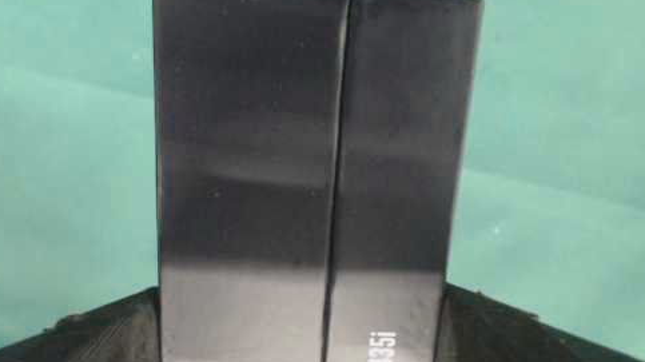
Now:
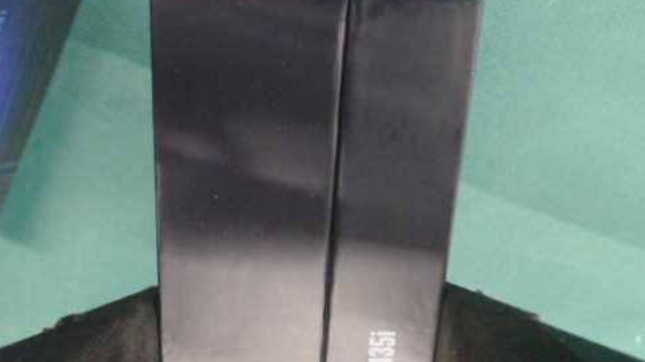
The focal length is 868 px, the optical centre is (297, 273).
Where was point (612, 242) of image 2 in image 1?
[467, 171]
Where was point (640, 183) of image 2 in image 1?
[476, 132]
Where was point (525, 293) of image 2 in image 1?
hidden
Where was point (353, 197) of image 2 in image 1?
moved
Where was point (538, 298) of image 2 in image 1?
hidden
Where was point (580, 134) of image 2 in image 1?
hidden
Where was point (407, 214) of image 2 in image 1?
moved
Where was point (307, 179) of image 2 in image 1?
moved
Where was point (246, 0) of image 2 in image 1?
moved
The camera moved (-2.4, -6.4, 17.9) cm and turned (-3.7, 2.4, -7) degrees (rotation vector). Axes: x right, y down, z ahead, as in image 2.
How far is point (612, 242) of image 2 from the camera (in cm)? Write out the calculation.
In image 1: (467, 171)
Lens distortion: small
Corrected for the turn = (467, 171) rotated by (3.7, -2.4, 7) degrees = (446, 134)
Shift in x = 446 − 612 = -166 px
Pixels from centre = 446 − 297 = 149 px
Depth = (focal length × move right − pixels from centre × move ahead) / shift = (868 × (-2.4) − 149 × 17.9) / (-166) = (-2083.2 − 2667.1) / (-166) = -4750.3 / (-166) = 28.6 cm
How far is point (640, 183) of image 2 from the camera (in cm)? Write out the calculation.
In image 1: (476, 132)
Lens distortion: small
Corrected for the turn = (476, 132) rotated by (3.7, -2.4, 7) degrees = (460, 96)
Shift in x = 460 − 640 = -180 px
Pixels from centre = 460 − 297 = 163 px
Depth = (focal length × move right − pixels from centre × move ahead) / shift = (868 × (-2.4) − 163 × 17.9) / (-180) = (-2083.2 − 2917.7) / (-180) = -5000.9 / (-180) = 27.8 cm
